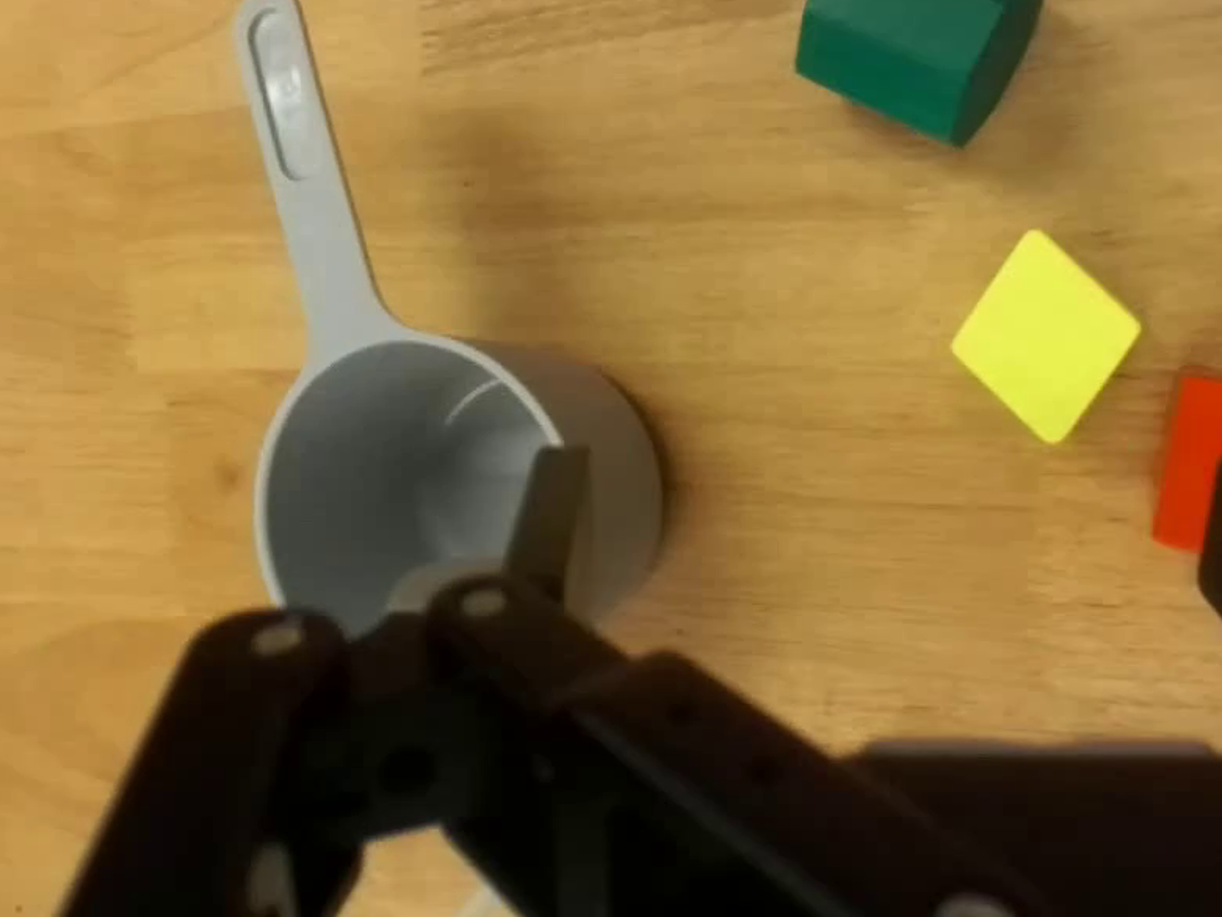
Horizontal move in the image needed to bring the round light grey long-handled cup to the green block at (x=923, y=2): right.
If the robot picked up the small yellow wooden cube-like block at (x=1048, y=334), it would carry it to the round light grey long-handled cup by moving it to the left in the frame.
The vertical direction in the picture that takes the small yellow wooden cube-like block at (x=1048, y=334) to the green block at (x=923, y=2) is up.
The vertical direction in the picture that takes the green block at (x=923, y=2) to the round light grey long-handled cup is down.
